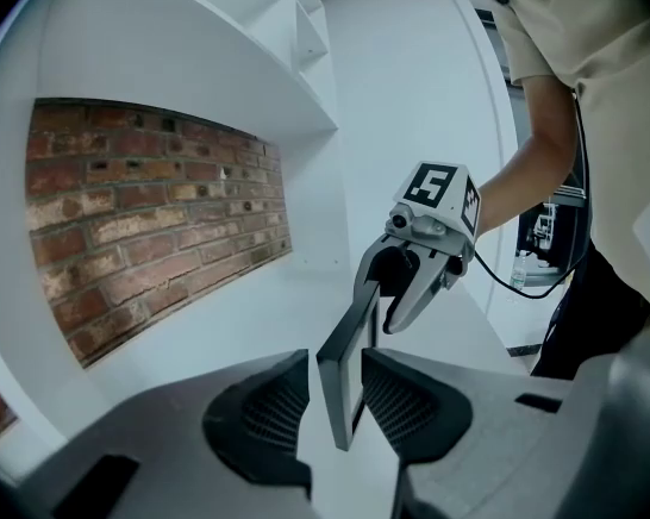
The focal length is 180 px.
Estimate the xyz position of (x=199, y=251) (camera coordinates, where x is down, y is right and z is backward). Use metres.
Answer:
(-0.022, -0.334, -0.431)

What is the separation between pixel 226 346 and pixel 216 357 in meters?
0.03

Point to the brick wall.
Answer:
(144, 220)

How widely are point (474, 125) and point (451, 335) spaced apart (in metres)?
0.87

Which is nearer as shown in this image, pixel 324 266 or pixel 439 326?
pixel 439 326

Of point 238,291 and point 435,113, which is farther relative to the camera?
point 435,113

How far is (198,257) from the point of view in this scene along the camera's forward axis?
0.43m

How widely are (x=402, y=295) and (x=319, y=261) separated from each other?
0.54m

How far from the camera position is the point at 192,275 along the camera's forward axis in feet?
1.34

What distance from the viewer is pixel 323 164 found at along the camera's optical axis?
1.925ft

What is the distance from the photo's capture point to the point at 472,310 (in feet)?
1.06

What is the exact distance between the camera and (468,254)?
0.18 meters

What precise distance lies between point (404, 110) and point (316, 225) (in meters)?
0.51

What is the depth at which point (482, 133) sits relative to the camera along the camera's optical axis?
525 mm

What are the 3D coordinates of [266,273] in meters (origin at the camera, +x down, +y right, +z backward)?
(0.043, -0.189, -0.563)

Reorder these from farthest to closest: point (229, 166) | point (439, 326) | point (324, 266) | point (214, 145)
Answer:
1. point (324, 266)
2. point (229, 166)
3. point (214, 145)
4. point (439, 326)

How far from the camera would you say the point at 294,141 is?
591 mm

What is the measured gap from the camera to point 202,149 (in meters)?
0.41
